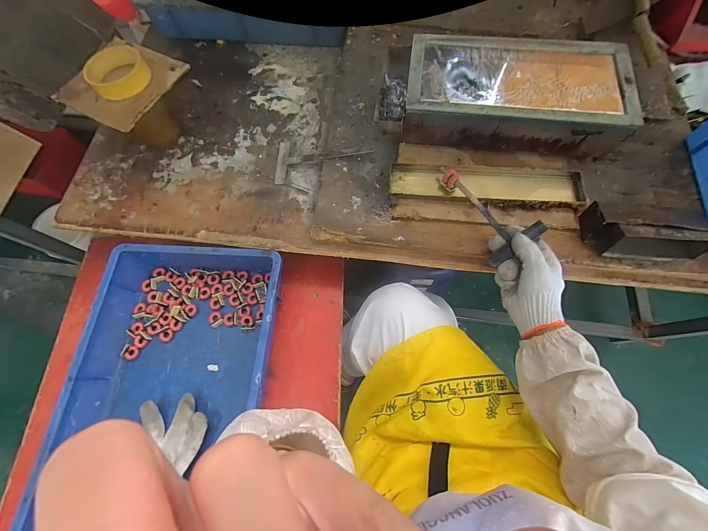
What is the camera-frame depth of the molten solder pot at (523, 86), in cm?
49.5
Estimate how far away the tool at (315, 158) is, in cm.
53.2
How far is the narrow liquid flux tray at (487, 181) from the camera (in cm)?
49.6
